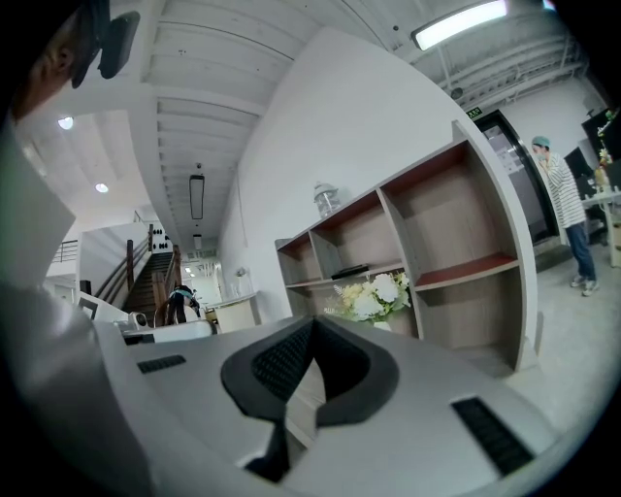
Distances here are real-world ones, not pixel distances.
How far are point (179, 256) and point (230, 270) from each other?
6.771 feet

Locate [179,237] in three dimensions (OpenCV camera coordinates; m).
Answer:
(-3.826, -0.243, 3.306)

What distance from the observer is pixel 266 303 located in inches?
54.21

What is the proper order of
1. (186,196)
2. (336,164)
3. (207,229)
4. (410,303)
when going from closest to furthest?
(410,303) → (336,164) → (186,196) → (207,229)

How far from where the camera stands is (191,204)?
1841mm

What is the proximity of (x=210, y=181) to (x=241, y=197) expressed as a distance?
895 millimetres

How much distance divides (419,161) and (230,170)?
251.4cm

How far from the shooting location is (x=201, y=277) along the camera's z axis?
161.08 inches

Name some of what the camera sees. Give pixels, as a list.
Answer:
- glass jar (328, 199)

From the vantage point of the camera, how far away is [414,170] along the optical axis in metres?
0.295

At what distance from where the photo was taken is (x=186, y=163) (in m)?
1.500

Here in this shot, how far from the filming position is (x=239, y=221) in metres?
1.892

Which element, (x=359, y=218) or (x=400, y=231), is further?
(x=359, y=218)

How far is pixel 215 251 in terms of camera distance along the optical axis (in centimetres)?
422.5

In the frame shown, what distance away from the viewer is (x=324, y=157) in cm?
65.1

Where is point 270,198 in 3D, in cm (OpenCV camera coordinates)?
(-34.8, -37.8, 110.7)

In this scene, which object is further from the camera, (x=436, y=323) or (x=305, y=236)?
(x=305, y=236)

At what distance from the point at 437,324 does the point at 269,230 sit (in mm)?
1170
